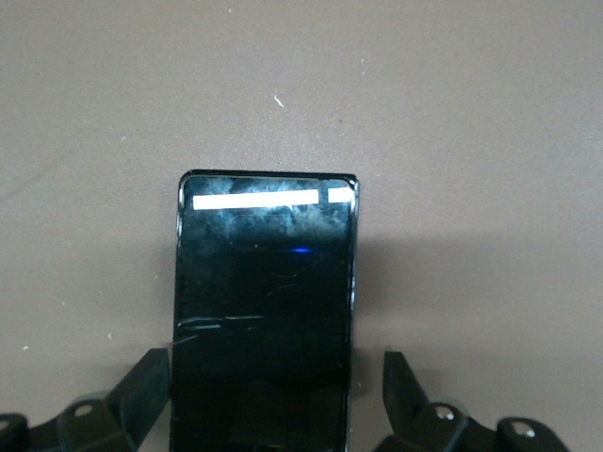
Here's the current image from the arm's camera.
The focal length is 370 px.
### With depth held fixed, what translation aligns the gripper with the phone @ column 265, row 308 (centimetres)? Roughly is fine.
0 cm left, 3 cm up

